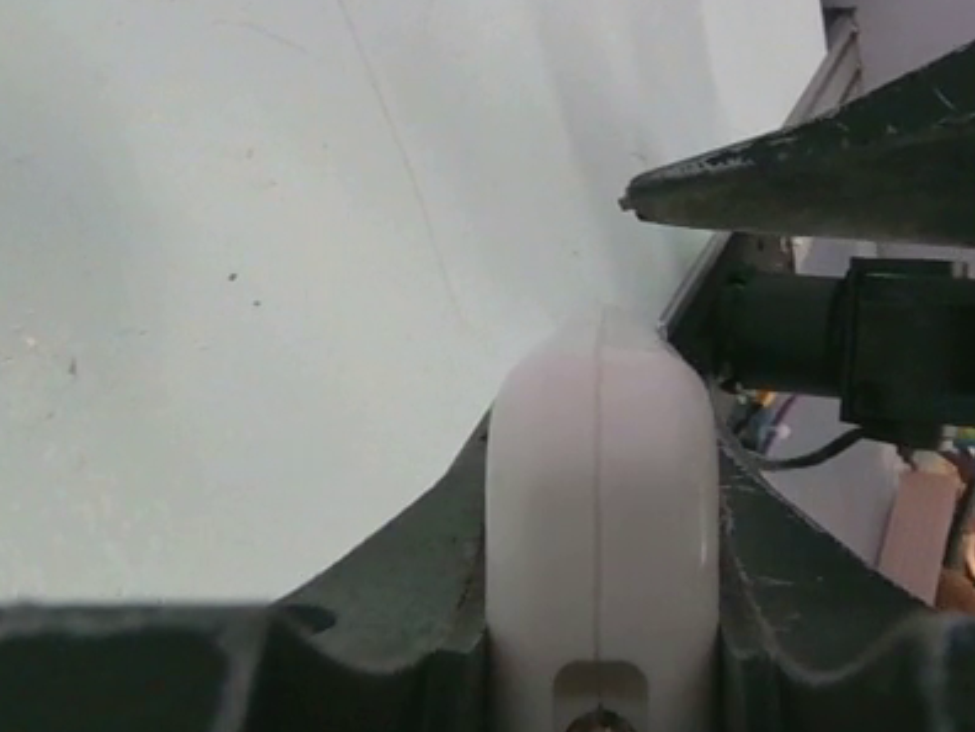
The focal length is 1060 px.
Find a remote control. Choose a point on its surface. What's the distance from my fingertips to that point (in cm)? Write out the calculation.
Where the fingertips would meet: at (614, 418), depth ≈ 14.9 cm
Remote control: at (599, 430), depth ≈ 8.0 cm
Ahead = object depth - fingertip depth = 8.0 - 14.9 = -6.9 cm
Right of the fingertips ≈ 0.0 cm
Down from the fingertips ≈ -0.8 cm
Distance = sqrt(ahead^2 + right^2 + down^2) = sqrt((-6.9)^2 + 0.0^2 + (-0.8)^2) = 6.9 cm
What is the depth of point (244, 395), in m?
0.279
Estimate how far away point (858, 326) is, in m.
0.500
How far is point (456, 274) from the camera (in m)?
0.362
